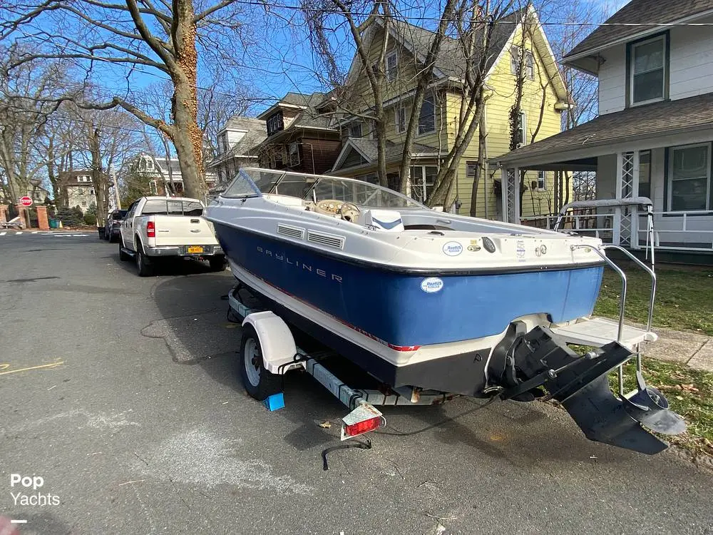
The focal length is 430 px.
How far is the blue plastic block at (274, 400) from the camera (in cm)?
356.4
